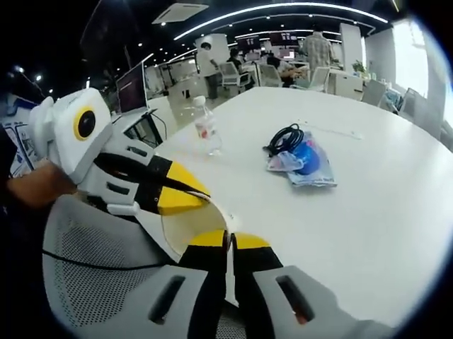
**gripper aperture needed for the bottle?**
approx. 5.5 centimetres

